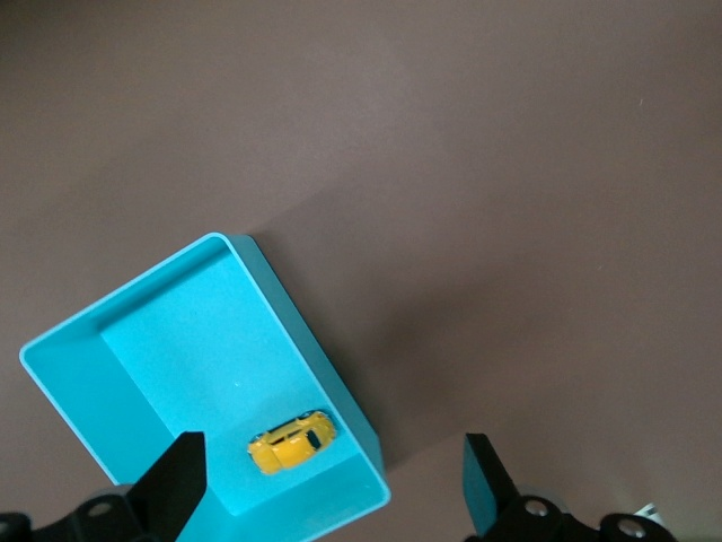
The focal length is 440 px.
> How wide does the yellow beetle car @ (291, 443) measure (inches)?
approx. 1.9 in
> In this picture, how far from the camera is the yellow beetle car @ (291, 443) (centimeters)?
approx. 49.6 cm
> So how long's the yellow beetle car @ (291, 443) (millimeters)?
approx. 98 mm
